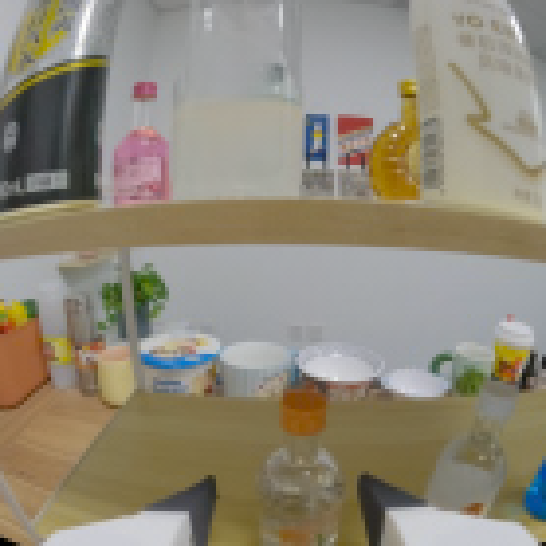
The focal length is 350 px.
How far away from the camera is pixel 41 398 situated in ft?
1.755

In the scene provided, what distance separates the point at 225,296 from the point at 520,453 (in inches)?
73.23

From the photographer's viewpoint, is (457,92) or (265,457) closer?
(457,92)

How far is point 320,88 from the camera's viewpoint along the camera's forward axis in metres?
1.760

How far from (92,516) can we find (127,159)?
0.748 ft

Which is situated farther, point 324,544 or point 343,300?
point 343,300

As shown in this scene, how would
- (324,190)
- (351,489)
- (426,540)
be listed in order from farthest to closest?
(324,190), (351,489), (426,540)

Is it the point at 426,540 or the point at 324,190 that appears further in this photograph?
the point at 324,190

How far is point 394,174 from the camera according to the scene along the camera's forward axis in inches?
7.86

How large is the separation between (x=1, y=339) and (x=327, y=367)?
0.590 m

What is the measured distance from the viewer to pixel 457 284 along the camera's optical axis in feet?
6.168

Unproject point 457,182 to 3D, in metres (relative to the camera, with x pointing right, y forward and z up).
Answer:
(0.059, 0.097, 0.031)

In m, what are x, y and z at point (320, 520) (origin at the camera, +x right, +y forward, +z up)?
(0.019, 0.114, -0.102)

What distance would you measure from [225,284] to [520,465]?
185.8 centimetres

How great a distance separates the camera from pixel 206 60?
0.091 m

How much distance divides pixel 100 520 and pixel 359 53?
2.239m

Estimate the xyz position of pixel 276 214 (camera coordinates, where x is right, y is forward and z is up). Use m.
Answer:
(0.001, 0.078, 0.014)

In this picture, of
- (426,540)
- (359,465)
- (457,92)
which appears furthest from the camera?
(359,465)

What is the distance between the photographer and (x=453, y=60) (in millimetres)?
87

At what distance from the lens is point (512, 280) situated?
1847 millimetres

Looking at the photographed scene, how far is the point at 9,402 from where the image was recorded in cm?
47.6

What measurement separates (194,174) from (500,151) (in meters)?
0.095

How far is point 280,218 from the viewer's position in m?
0.078
